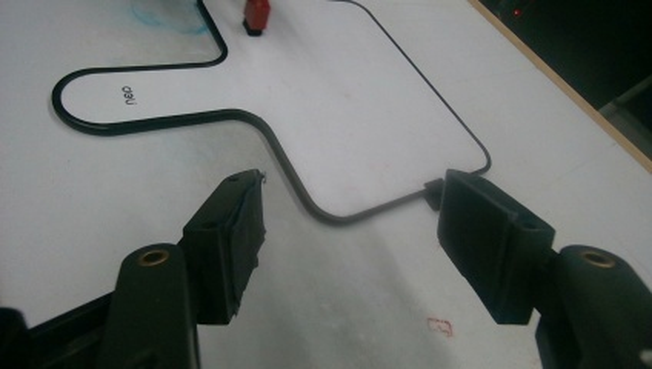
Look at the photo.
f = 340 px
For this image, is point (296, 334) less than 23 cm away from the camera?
Yep.
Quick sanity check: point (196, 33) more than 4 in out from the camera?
Yep.
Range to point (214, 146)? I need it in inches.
6.8 in.
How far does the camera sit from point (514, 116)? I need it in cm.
31.0 cm.
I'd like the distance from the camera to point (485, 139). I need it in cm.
26.9 cm.
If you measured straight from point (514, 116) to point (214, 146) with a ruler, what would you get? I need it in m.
0.275 m.
